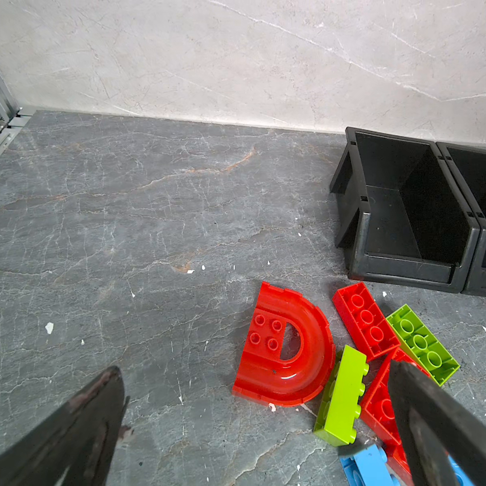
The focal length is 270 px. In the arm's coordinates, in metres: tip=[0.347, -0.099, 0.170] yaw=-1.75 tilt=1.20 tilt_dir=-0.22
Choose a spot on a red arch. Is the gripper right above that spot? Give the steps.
Red arch: at (317, 346)
Spot straight below the gripper: (236, 445)
Gap right in the image: about 0.069 m
Gap up in the image: about 0.066 m
Image right, in the arm's axes = (cos(yaw), sin(yaw)) = (cos(-1.75), sin(-1.75)) = (-0.178, -0.984)
Image up, in the arm's axes = (-sin(yaw), cos(yaw)) = (0.984, -0.178)
Move = gap right * image right + gap up * image up = 0.069 * (-0.178, -0.984) + 0.066 * (0.984, -0.178) = (0.053, -0.080) m
Goal = tip + move = (0.347, -0.099) + (0.053, -0.080) = (0.400, -0.179) m
Length of the move = sqrt(0.053^2 + (-0.080)^2) = 0.096 m
Lined up (within 0.02 m)? 0.096 >= 0.02, so no
